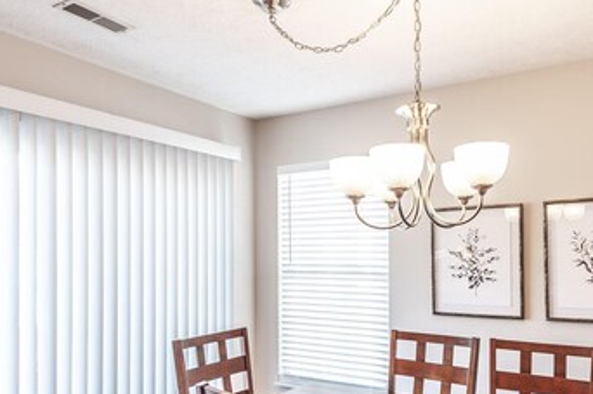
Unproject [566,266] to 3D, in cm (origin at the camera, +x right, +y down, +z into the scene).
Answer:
(144, 37, 268)

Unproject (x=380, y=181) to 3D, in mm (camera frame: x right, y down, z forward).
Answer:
(301, -50, 1873)

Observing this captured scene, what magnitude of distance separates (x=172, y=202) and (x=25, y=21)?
1.20 metres

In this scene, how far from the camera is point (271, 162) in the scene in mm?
4052

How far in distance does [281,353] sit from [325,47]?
2202 millimetres

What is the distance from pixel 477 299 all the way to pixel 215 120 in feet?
6.95

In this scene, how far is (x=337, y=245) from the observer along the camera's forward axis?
3694 millimetres

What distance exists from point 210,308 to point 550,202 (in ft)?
7.23

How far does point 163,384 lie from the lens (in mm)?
3166

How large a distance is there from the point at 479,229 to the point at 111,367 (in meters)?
2.17

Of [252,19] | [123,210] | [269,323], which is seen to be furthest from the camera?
[269,323]

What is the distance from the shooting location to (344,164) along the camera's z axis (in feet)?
6.43

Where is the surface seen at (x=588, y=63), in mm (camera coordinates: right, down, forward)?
(1544, -700, 2746)

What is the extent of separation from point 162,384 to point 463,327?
1816 millimetres

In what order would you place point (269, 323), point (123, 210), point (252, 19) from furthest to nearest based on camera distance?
point (269, 323)
point (123, 210)
point (252, 19)

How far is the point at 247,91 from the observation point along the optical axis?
136 inches

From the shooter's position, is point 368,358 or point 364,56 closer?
point 364,56

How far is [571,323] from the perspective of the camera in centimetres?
263

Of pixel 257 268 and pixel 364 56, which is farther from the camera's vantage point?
pixel 257 268

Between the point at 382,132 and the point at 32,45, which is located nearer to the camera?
the point at 32,45

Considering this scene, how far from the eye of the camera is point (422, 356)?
2.46m

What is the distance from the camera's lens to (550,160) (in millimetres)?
2815

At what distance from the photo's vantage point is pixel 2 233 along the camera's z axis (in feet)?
8.43
